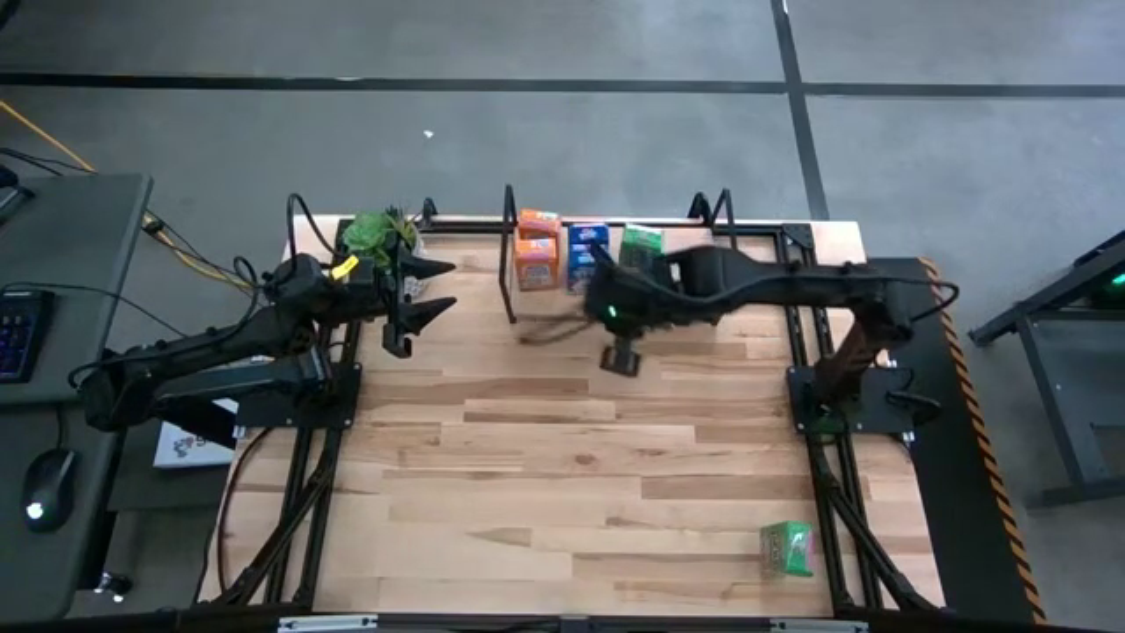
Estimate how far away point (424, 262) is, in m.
0.792
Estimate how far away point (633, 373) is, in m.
0.757
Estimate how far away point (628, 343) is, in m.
0.763
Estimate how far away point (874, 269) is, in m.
0.634
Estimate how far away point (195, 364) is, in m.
0.753
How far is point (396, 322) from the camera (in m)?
0.754
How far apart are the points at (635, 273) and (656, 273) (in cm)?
3.0
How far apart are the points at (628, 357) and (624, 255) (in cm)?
14.3
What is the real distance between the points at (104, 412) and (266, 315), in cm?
23.0
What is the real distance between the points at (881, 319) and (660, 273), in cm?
26.1
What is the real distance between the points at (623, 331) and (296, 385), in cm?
53.0
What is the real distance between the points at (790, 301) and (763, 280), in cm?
4.5
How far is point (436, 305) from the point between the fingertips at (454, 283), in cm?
4.0
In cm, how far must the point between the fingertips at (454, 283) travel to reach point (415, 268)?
6.2
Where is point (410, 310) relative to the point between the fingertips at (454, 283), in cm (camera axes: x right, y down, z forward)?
-5.5, 3.7, -2.5
